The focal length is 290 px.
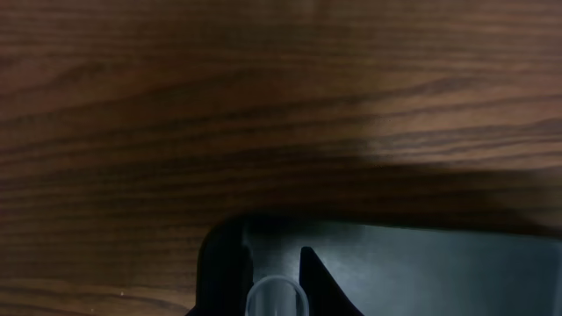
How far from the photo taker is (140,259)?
0.515ft

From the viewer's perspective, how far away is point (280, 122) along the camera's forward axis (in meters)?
0.150

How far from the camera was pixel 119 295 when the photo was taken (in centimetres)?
15.9

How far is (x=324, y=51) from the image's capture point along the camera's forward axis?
14.8 cm

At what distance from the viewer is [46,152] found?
156 millimetres

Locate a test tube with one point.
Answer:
[277, 297]

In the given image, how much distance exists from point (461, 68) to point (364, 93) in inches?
2.01

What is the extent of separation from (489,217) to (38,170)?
24.6 cm

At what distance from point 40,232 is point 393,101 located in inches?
8.13

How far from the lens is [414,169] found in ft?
0.489

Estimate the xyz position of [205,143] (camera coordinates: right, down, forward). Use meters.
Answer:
(-0.037, -0.008, 0.152)

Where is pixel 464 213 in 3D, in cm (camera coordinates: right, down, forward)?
(10.0, 2.9, 14.9)

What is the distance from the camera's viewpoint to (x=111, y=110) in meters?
0.154

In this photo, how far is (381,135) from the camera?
149 mm

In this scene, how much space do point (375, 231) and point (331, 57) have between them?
9.3cm
